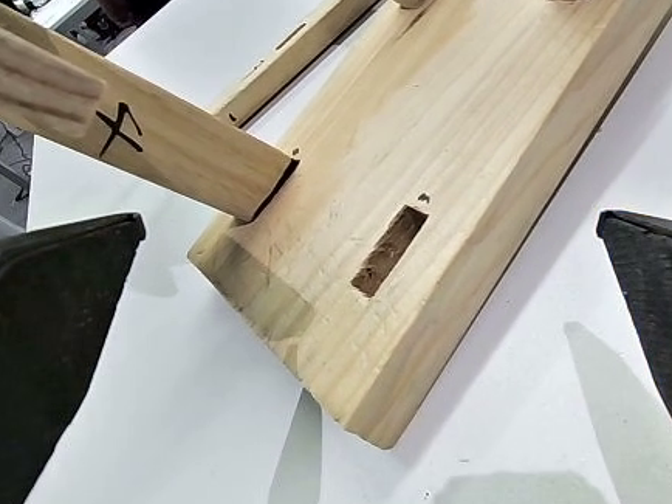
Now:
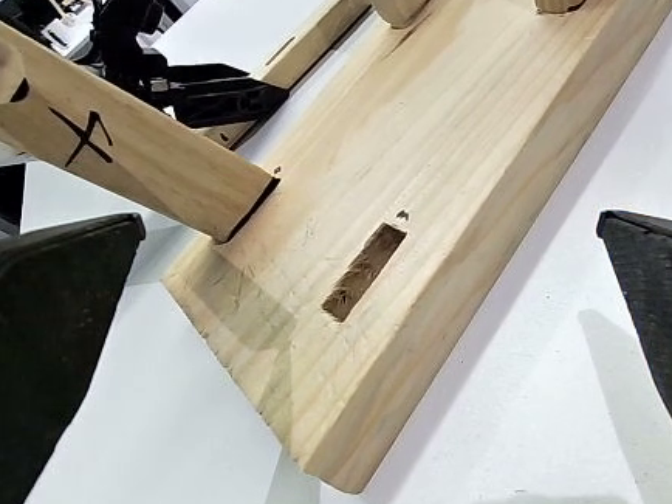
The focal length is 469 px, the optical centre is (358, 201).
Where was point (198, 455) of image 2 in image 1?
[224, 410]
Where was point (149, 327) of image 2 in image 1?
[175, 294]
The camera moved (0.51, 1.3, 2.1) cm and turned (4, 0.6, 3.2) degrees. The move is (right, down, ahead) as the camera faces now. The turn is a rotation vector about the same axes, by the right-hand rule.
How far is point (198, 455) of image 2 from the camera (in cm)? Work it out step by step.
Match in image 1: (224, 410)
Lens distortion: small
Without the rotation = (224, 410) rotated by (-4, -0.6, -3.2) degrees = (227, 459)
Disparity in x = 227 - 198 = 29 px
Pixels from centre = 227 - 358 = -131 px
Depth = (focal length * move right - pixels from centre * move ahead) / disparity = (469 * 0.51 - (-131) * 2.1) / 29 = (239.19 - (-275.1)) / 29 = 514.29 / 29 = 17.7 cm
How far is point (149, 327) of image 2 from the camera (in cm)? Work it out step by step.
Match in image 1: (175, 294)
Lens distortion: small
Without the rotation = (175, 294) rotated by (-4, -0.6, -3.2) degrees = (173, 340)
Disparity in x = 173 - 149 = 24 px
Pixels from centre = 173 - 358 = -185 px
Depth = (focal length * move right - pixels from centre * move ahead) / disparity = (469 * 0.51 - (-185) * 2.1) / 24 = (239.19 - (-388.5)) / 24 = 627.69 / 24 = 26.2 cm
